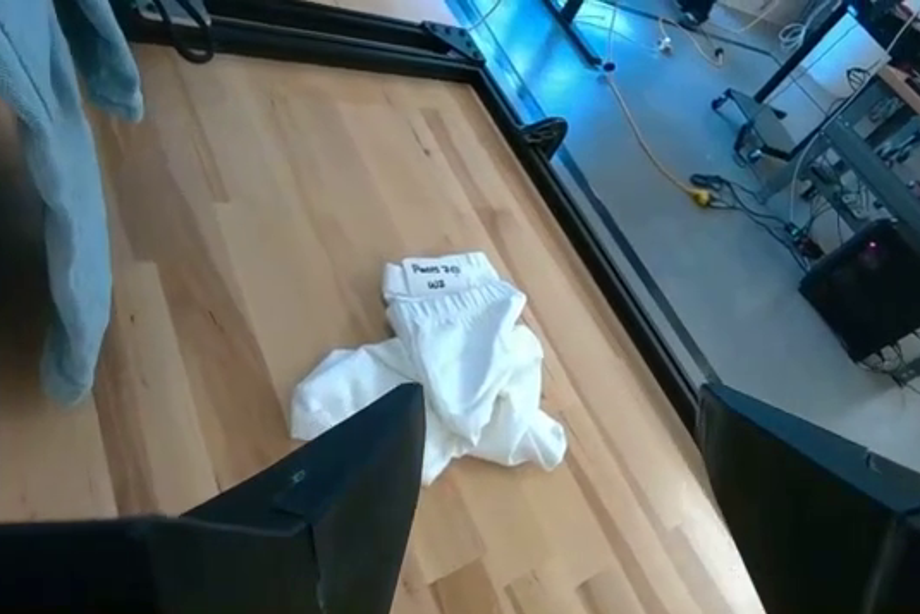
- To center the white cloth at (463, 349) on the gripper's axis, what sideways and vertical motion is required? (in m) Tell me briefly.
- Go 0.052 metres left and 0.110 metres down.
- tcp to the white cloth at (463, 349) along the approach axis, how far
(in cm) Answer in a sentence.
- Along where the gripper points, the separation between its tips and the white cloth at (463, 349) is 26.5 centimetres.
